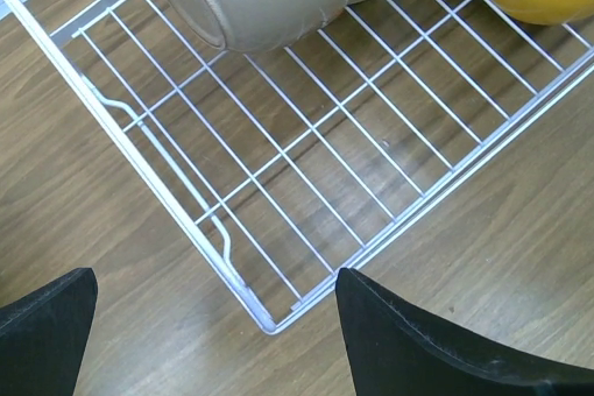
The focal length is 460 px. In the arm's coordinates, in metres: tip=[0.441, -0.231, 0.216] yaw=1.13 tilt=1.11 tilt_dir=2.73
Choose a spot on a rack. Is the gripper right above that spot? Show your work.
Rack: pixel (296, 118)
Where the gripper would land: (227, 294)
Error right in the picture ~ 0.045 m
Error up in the picture ~ 0.147 m
Picture right, in the arm's axes = (cos(yaw), sin(yaw)) = (cos(1.13), sin(1.13)) = (0.427, 0.904)
Picture up, in the arm's axes = (-sin(yaw), cos(yaw)) = (-0.904, 0.427)
Move = error right * picture right + error up * picture up = 0.045 * (0.427, 0.904) + 0.147 * (-0.904, 0.427) = (-0.114, 0.103) m
Target = tip + move = (0.441, -0.231) + (-0.114, 0.103) = (0.327, -0.128) m
Distance to move = sqrt((-0.114)**2 + 0.103**2) = 0.154 m
Lined up (within 0.02 m)? 0.154 >= 0.02, so no
